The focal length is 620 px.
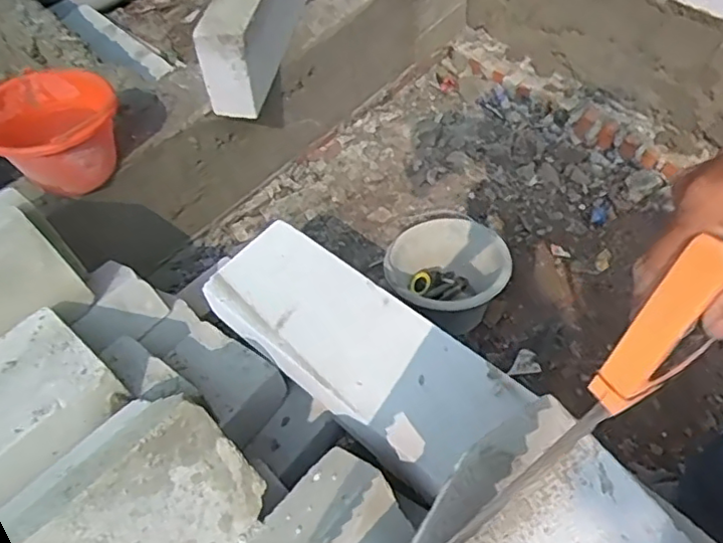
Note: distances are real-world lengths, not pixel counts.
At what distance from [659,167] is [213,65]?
117.0cm

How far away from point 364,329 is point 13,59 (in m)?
1.320

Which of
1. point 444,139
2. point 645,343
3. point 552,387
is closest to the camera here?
point 645,343

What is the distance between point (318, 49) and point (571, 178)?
0.733m

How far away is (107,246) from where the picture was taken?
1.295 metres

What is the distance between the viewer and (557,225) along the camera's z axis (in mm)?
1520

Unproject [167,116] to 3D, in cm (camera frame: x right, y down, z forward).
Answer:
(-40.5, -32.4, 130.1)

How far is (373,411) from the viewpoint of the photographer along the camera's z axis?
3.030 ft

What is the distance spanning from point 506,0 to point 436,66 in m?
0.278

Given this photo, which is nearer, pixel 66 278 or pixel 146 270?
pixel 66 278

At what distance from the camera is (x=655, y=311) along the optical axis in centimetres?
29.8

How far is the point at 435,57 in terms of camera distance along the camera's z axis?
6.172ft

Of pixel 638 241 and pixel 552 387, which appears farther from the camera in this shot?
pixel 638 241

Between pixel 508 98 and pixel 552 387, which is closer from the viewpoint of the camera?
pixel 552 387

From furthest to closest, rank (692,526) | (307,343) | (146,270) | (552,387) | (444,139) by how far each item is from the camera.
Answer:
(444,139) → (146,270) → (552,387) → (307,343) → (692,526)

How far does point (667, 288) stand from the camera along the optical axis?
0.290m

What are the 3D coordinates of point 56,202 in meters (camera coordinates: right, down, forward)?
(-0.566, -0.128, 1.165)

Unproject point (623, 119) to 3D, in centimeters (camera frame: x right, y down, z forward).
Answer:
(72.4, -42.1, 169.1)

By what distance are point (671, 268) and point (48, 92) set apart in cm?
115.8

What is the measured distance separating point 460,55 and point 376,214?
0.676 metres

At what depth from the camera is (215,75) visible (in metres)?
1.209

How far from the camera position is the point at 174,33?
205.5 cm

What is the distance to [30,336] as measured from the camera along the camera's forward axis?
0.924 m
